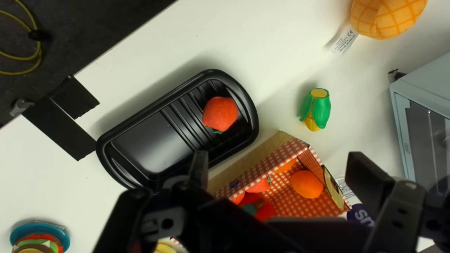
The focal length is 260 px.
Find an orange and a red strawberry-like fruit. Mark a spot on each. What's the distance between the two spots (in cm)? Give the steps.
Orange: pixel (307, 184), depth ≈ 47.0 cm
Red strawberry-like fruit: pixel (220, 113), depth ≈ 37.7 cm
Difference in the image plane ≈ 19.9 cm
Depth difference = 47.0 - 37.7 = 9.3 cm
Distance = sqrt(difference in the image plane^2 + depth difference^2) = sqrt(19.9^2 + 9.3^2) = 22.0 cm
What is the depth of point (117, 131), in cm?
38.2
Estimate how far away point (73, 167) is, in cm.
43.4
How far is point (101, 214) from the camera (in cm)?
49.4
